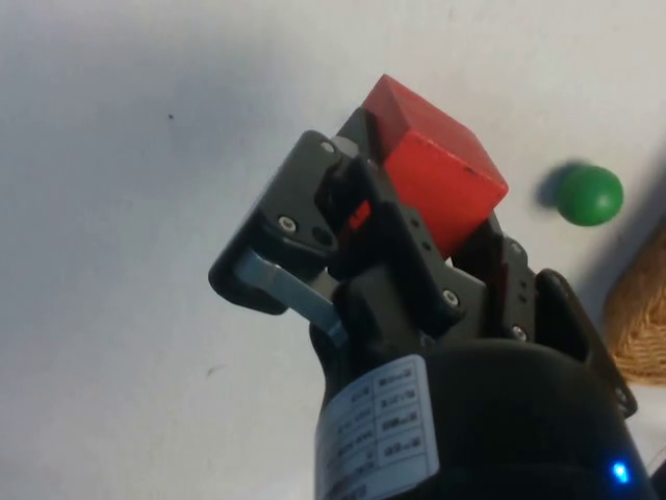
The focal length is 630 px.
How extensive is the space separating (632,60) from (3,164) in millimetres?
387

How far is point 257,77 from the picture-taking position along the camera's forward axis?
1.185 feet

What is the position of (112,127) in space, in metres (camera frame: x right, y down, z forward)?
(-0.126, -0.076, 0.363)

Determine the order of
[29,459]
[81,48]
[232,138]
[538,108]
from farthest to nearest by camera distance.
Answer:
[29,459] > [538,108] > [232,138] > [81,48]

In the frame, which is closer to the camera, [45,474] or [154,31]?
[154,31]

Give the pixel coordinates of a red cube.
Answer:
[432, 172]

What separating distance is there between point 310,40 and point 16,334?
28.5 cm

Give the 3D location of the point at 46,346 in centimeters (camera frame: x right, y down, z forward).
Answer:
(-20.6, 6.1, 45.5)

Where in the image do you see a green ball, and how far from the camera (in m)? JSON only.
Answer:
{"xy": [589, 193], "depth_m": 0.427}

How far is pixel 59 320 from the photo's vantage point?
443mm

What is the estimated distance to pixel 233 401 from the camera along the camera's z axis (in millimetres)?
538

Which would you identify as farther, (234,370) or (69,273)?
(234,370)

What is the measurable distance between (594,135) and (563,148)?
0.023m

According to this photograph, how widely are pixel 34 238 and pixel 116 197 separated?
58 millimetres

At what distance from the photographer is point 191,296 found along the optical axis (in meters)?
0.454

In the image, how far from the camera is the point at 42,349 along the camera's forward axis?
0.456 m

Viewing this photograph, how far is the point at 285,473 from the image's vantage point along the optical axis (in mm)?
623

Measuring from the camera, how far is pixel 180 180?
15.49 inches

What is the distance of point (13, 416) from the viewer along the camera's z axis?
1.616 feet

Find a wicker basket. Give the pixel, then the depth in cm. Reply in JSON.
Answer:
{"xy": [637, 313], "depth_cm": 48.6}
